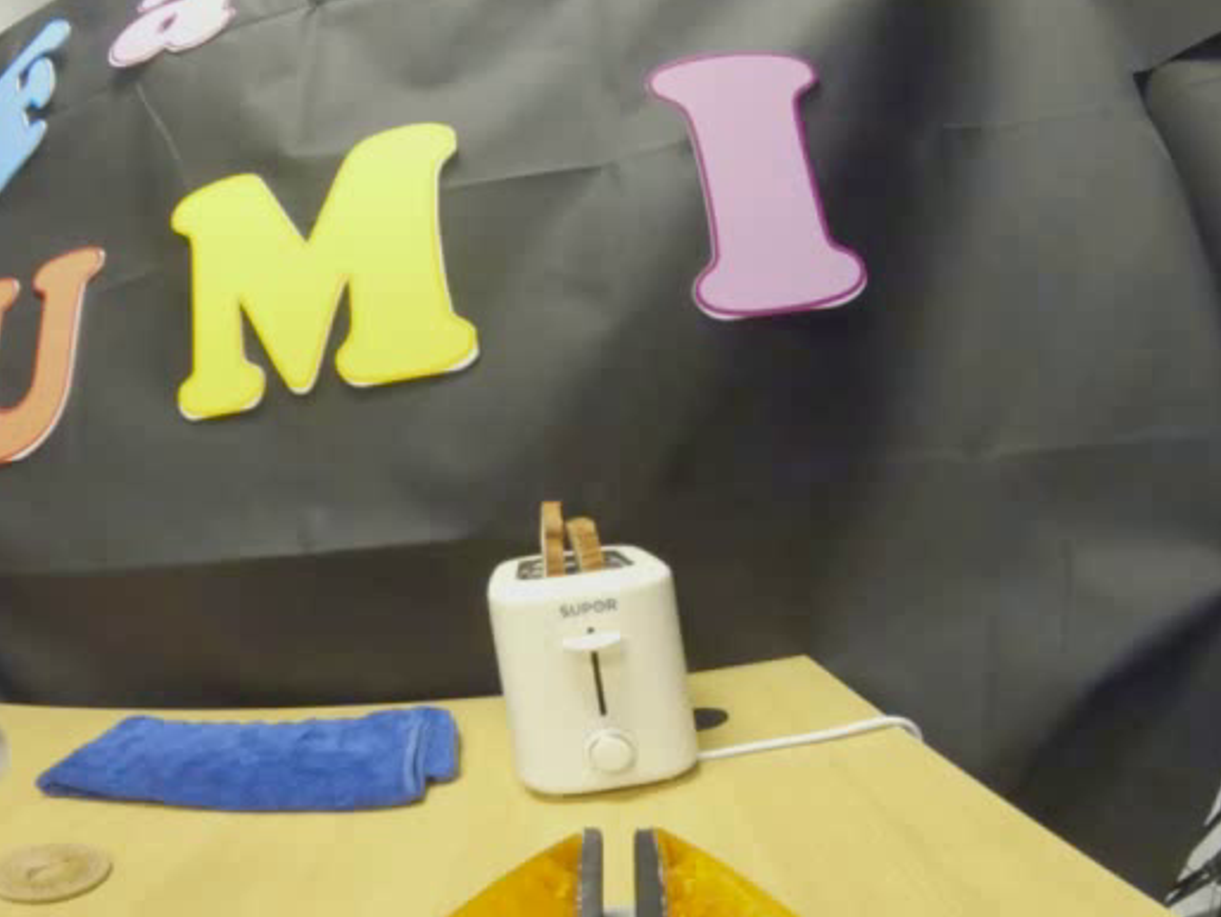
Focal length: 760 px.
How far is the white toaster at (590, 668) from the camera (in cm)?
50.3
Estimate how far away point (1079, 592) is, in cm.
60.3
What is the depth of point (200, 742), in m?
0.560
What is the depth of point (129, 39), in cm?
75.9
